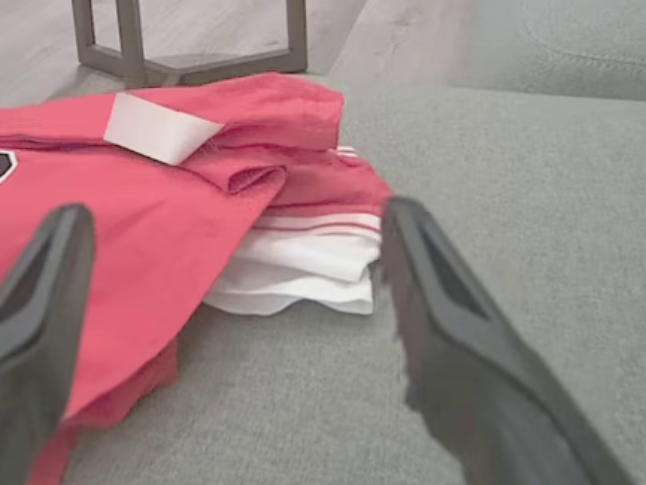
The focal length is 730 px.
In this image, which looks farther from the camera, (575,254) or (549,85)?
(549,85)

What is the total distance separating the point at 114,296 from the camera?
0.950ft

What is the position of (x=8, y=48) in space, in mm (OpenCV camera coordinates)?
(-692, -426, 1502)

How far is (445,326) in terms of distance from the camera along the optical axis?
0.272 feet

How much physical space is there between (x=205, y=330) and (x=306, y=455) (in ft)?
0.235

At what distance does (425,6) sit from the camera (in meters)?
1.730

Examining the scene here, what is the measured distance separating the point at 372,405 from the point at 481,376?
0.666 ft

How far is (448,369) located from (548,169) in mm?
342

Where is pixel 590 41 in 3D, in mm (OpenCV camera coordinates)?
(236, -180, 660)

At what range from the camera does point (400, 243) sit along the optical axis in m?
0.097

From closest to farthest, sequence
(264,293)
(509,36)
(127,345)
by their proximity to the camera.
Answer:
(127,345)
(264,293)
(509,36)

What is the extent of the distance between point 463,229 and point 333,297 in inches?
3.37

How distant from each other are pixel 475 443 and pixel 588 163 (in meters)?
0.359

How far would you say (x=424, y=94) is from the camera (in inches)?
19.85

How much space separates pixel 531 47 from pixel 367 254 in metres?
0.446

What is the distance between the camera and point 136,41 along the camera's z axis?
101.0 centimetres

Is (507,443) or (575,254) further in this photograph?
(575,254)

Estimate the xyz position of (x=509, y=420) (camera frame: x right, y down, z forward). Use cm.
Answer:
(1.8, 1.7, 7.5)

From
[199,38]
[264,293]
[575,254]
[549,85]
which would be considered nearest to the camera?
[264,293]

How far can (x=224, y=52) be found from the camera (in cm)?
148.4

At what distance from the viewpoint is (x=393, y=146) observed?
43.0 cm

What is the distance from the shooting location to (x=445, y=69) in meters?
1.439

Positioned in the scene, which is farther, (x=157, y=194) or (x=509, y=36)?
(x=509, y=36)
